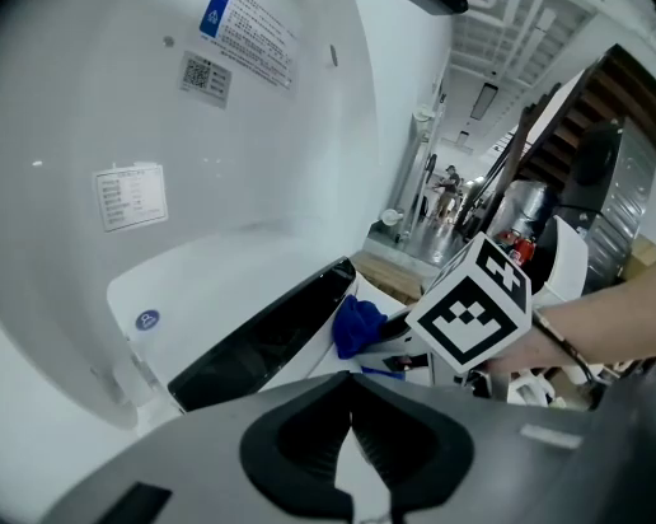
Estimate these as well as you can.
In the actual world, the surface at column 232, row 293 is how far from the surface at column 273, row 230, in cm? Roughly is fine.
10
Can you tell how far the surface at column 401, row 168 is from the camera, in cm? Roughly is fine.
147
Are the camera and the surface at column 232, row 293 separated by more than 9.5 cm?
yes
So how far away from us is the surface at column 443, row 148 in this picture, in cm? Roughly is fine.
404
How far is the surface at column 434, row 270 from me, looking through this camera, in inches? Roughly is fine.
47
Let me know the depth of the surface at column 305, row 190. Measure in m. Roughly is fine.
0.28
